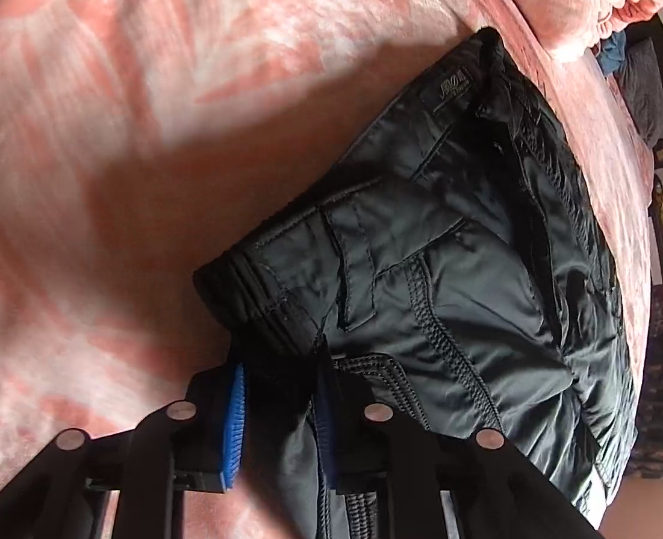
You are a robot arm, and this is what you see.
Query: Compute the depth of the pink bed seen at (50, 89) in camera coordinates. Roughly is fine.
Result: About 9 centimeters.
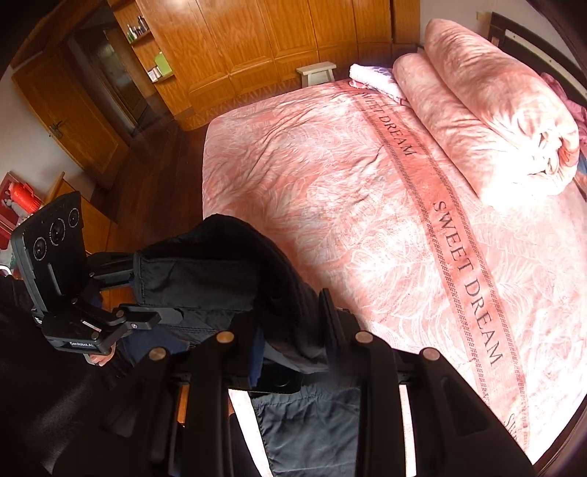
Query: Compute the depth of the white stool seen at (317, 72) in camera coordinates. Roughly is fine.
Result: About 140 centimeters.
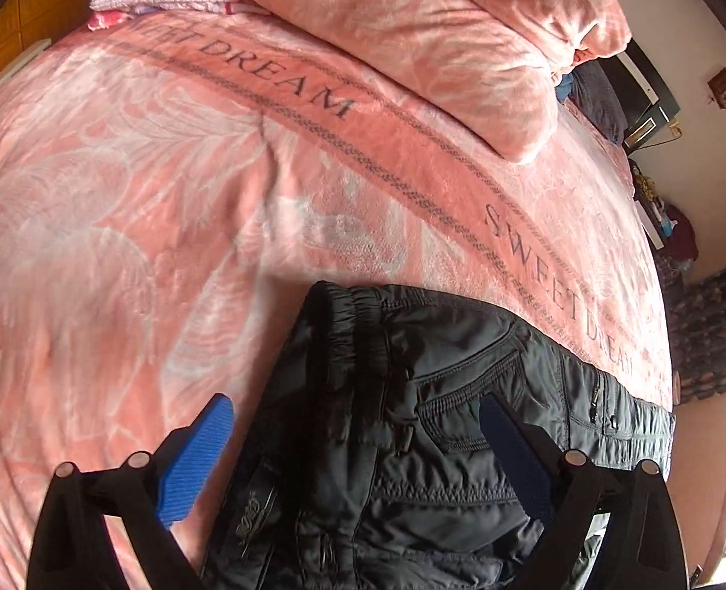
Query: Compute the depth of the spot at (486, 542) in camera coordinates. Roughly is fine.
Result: About 15 centimeters.
